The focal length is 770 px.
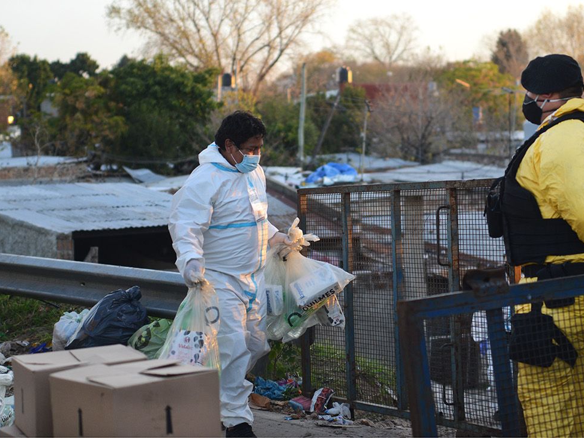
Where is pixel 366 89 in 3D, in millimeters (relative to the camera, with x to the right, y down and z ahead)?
(6666, -11638, 68925)

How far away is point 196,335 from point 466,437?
1554 millimetres

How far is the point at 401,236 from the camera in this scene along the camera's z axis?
15.8ft

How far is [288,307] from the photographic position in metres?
4.90

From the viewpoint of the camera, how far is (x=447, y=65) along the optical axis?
7362 centimetres

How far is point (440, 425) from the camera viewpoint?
15.0 feet

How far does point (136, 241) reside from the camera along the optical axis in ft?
52.7

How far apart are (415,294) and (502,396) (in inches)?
67.5

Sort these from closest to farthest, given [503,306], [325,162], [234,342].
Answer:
[503,306]
[234,342]
[325,162]

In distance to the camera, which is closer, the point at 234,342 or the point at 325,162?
the point at 234,342

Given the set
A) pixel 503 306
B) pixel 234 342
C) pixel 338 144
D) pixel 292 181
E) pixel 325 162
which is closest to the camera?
pixel 503 306

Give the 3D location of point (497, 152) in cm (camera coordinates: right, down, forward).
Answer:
(1196, -386, 4446)

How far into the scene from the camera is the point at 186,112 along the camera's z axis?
3731cm

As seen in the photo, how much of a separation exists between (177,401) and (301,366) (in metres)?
2.64

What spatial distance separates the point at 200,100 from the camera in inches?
1462

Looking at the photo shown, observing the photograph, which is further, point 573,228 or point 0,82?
point 0,82

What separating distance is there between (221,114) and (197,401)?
3510cm

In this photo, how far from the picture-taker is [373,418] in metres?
5.38

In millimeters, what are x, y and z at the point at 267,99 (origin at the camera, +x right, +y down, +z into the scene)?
(-1531, -7660, 49465)

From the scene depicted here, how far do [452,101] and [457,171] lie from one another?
2485 cm

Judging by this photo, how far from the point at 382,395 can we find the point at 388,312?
62 cm

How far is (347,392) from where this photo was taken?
5.09m

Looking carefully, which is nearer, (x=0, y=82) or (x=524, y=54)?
(x=0, y=82)
